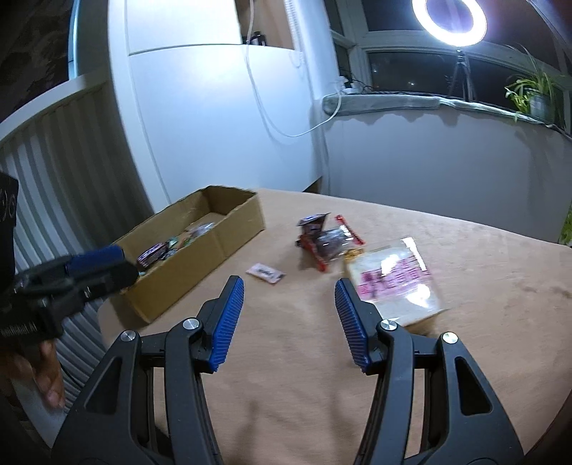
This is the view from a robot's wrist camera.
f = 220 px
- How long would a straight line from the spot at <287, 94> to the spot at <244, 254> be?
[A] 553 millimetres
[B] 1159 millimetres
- A
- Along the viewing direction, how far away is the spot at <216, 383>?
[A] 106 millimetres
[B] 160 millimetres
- B
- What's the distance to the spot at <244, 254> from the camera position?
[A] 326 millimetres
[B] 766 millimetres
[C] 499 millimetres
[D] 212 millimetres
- A
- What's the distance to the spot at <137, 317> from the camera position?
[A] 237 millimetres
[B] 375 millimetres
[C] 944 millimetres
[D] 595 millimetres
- A
